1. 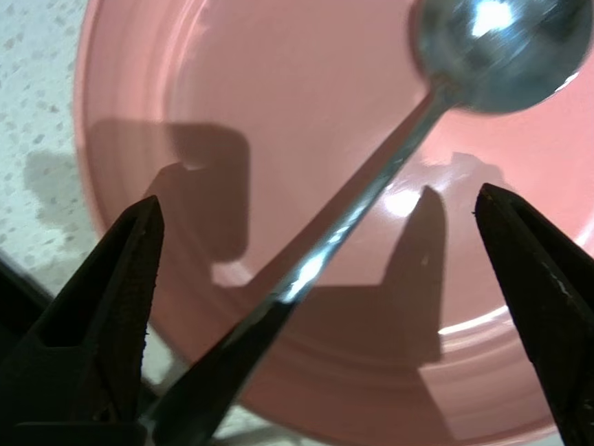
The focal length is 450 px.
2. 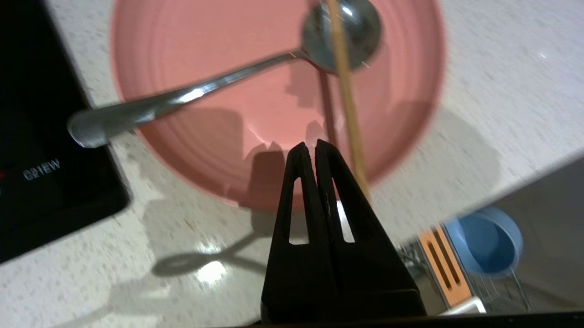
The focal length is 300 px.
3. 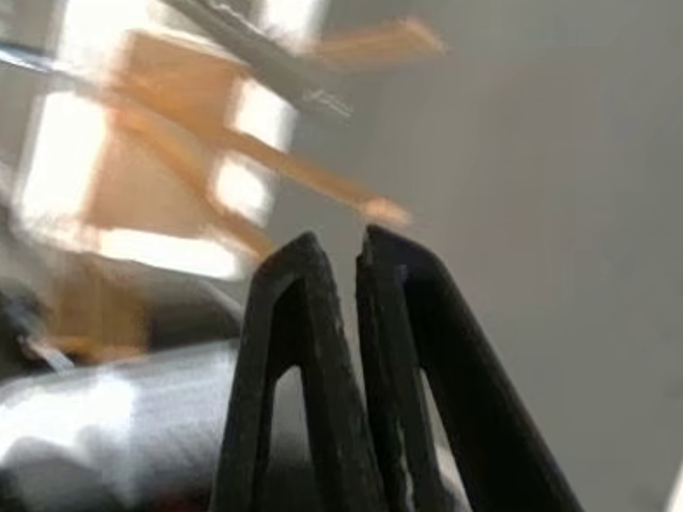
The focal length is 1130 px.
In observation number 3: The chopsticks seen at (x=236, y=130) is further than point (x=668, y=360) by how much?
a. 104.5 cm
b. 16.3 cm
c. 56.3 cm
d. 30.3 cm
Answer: b
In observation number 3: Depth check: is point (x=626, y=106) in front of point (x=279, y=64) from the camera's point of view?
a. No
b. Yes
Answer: b
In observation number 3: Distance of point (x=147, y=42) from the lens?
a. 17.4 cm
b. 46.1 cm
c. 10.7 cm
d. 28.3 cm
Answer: b
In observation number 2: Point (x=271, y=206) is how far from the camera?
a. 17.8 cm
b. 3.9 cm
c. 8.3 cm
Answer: a
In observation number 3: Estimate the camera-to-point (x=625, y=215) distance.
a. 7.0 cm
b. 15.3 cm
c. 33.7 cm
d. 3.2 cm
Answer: c
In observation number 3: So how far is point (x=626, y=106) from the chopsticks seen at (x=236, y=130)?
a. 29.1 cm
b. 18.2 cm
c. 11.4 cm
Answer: b
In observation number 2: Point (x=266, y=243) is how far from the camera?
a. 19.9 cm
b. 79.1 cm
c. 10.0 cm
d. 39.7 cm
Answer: a
